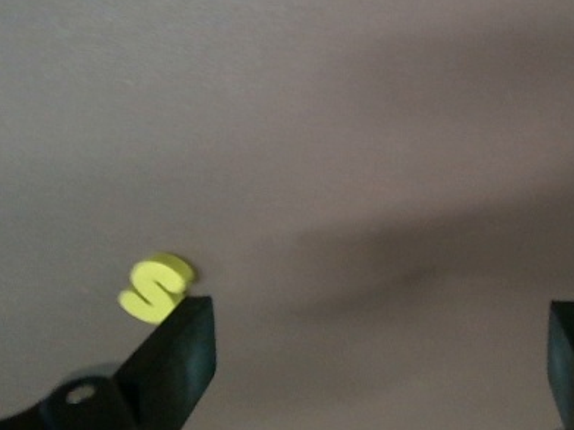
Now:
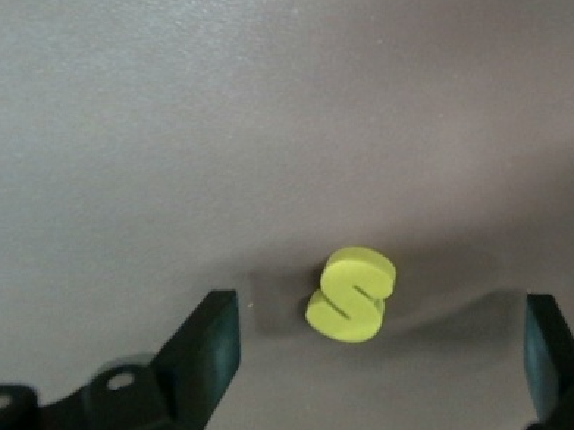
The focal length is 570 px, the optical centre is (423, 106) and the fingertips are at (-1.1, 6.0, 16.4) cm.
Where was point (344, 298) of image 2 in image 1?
[147, 290]
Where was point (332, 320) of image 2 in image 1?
[140, 306]
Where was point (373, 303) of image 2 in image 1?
[167, 294]
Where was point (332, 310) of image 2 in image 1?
[139, 298]
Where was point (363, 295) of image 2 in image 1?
[160, 288]
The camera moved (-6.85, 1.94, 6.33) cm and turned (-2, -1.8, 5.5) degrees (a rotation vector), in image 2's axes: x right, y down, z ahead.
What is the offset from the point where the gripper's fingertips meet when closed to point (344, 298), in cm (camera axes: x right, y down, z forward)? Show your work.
Same point in image 1: (147, 290)
Lens distortion: small
With the camera's turn undone = (147, 290) rotated by (2, 1.8, -5.5) degrees = (189, 290)
Parallax in x = 189 - 344 = -155 px
Pixels from centre = 189 - 423 = -234 px
Depth = (focal length * move right - pixels from centre * move ahead) / parallax = (570 * (-6.85) - (-234) * 6.33) / (-155) = (-3904.5 - (-1481.22)) / (-155) = -2423.28 / (-155) = 15.6 cm
Right of the camera = (x - centre x) * depth / focal length = (344 - 423) * 15.6 / 570 = -2.2 cm
Down from the camera = (y - centre y) * depth / focal length = (298 - 106) * 15.6 / 570 = 5.3 cm
Offset = (right, down, depth) - fingertips = (-2.2, 5.3, 15.6) - (-1.1, 6.0, 16.4) = (-1.1, -0.7, -0.8) cm
Between the fingers? yes
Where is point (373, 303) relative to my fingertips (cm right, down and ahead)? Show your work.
Same point in image 1: (167, 294)
Lens distortion: small
With the camera's turn undone = (167, 294) rotated by (2, 1.8, -5.5) degrees = (209, 292)
Parallax in x = 209 - 373 = -164 px
Pixels from centre = 209 - 423 = -214 px
Depth = (focal length * move right - pixels from centre * move ahead) / parallax = (570 * (-6.85) - (-214) * 6.33) / (-164) = (-3904.5 - (-1354.62)) / (-164) = -2549.88 / (-164) = 15.5 cm
Right of the camera = (x - centre x) * depth / focal length = (373 - 423) * 15.5 / 570 = -1.4 cm
Down from the camera = (y - centre y) * depth / focal length = (303 - 106) * 15.5 / 570 = 5.4 cm
Offset = (right, down, depth) - fingertips = (-1.4, 5.4, 15.5) - (-1.1, 6.0, 16.4) = (-0.3, -0.6, -0.9) cm
Between the fingers? yes
